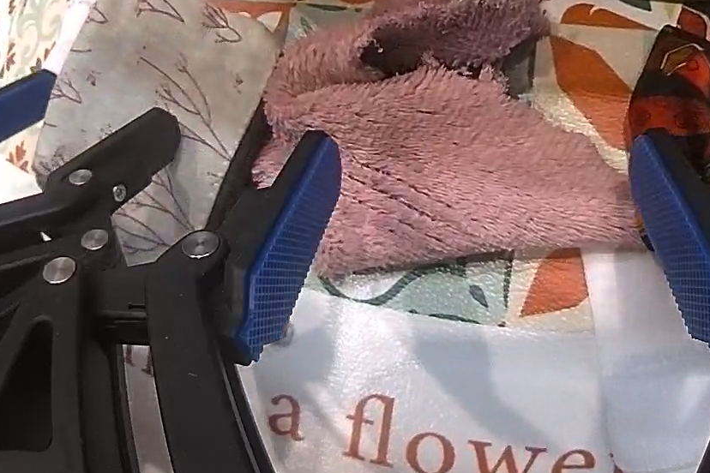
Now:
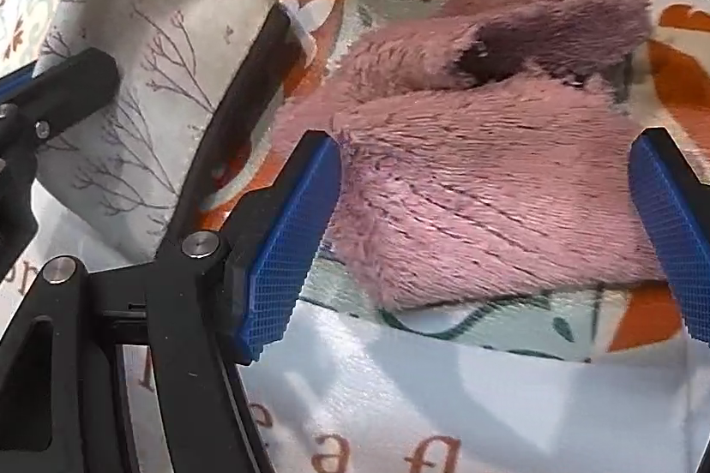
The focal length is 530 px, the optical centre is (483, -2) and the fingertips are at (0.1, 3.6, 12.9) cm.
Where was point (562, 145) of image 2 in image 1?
[457, 127]
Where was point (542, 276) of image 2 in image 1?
[449, 243]
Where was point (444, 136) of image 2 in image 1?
[357, 121]
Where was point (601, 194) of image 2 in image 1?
[496, 170]
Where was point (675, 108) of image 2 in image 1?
[575, 96]
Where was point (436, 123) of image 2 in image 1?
[349, 110]
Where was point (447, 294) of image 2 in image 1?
[370, 260]
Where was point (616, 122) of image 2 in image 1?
[508, 107]
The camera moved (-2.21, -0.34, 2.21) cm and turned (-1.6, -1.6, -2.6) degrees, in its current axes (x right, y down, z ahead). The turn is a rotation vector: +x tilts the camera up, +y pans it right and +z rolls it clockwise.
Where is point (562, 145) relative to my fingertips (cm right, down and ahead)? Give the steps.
Match in image 1: (457, 127)
Lens distortion: small
Without the rotation = (457, 127) rotated by (1.6, 1.6, 2.6) degrees = (466, 110)
Parallax in x = 466 - 562 = -96 px
Pixels from centre = 466 - 483 = -17 px
Depth = (focal length · move right - pixels from centre · move ahead) / parallax = (530 · (-2.21) - (-17) · 2.21) / (-96) = (-1171.3 - (-37.57)) / (-96) = -1133.73 / (-96) = 11.8 cm
Right of the camera = (x - centre x) · depth / focal length = (562 - 483) · 11.8 / 530 = 1.8 cm
Down from the camera = (y - centre y) · depth / focal length = (145 - (-2)) · 11.8 / 530 = 3.3 cm
From the fingertips = (right, down, depth) - fingertips = (1.8, 3.3, 11.8) - (0.1, 3.6, 12.9) = (1.7, -0.3, -1.1) cm
Would closing now pinch that exact spot? yes
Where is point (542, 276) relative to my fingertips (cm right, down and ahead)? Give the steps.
Match in image 1: (449, 243)
Lens distortion: too large to triangulate
Estimated depth ≈ 11.0 cm
Right of the camera ≈ 1.4 cm
Down from the camera ≈ 6.4 cm
From the fingertips = (right, down, depth) - fingertips = (1.4, 6.4, 11.0) - (0.1, 3.6, 12.9) = (1.3, 2.8, -1.9) cm
Would closing now pinch that exact spot? no
